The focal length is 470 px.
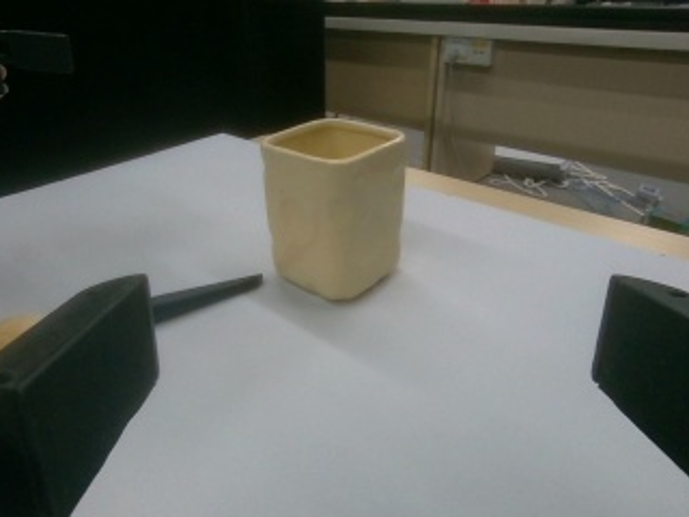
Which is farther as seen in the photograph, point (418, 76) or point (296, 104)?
point (418, 76)

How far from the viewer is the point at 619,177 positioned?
7.327 ft

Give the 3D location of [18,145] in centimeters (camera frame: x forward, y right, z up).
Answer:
(74.4, -53.5, 18.6)

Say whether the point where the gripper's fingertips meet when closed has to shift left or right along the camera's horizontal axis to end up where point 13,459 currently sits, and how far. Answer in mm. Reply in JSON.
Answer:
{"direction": "left", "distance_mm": 46}

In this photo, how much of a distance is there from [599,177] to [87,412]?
101.76 inches

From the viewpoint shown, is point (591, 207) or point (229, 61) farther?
point (591, 207)

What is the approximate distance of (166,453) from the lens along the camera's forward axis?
0.764 feet

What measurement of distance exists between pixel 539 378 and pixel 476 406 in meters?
0.046

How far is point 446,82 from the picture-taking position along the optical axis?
1714 millimetres

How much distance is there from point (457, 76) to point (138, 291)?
5.857 feet

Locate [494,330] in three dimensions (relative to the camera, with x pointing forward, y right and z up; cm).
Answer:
(31.3, 9.9, -4.8)

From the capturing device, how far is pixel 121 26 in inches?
33.46

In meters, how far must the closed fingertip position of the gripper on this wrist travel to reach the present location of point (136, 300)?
0.052

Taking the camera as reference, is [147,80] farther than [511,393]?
Yes

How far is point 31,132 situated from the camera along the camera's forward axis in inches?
29.74

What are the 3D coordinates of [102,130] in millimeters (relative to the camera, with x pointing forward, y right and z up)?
(858, -454, 240)

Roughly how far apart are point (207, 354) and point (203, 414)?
1.95 inches

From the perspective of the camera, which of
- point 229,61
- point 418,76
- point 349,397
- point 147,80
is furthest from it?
point 418,76

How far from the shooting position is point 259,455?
23.2 cm

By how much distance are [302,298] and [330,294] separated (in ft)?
0.080

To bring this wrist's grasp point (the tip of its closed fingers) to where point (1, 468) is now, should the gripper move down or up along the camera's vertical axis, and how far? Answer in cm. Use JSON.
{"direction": "down", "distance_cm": 2.0}

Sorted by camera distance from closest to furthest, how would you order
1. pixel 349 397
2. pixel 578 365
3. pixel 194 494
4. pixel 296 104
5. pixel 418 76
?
pixel 194 494, pixel 349 397, pixel 578 365, pixel 296 104, pixel 418 76

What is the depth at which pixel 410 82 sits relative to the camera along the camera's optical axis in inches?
69.53

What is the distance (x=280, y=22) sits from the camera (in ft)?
4.062

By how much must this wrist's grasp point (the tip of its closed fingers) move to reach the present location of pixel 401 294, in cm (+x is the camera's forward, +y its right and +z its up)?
(23.8, 3.7, -2.0)

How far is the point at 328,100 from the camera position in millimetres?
2010
